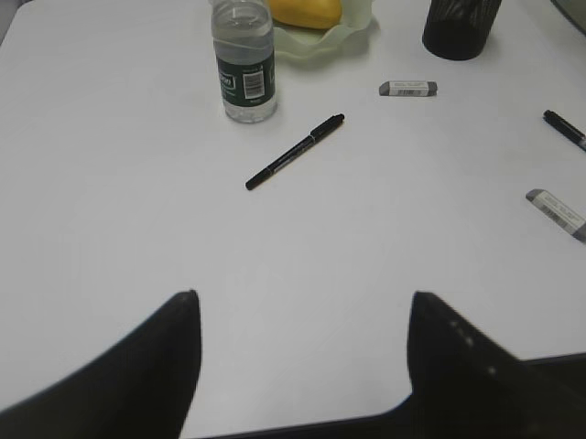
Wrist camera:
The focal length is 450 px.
Suppose someone nudged the bottle at (x=241, y=22) farther from the gripper. In the camera's view, would it shift right or left?
A) left
B) right
-> A
From the camera's view, which way would the bottle at (x=241, y=22) have to be slid to move it away from the gripper, right or left?
A) left
B) right
-> A
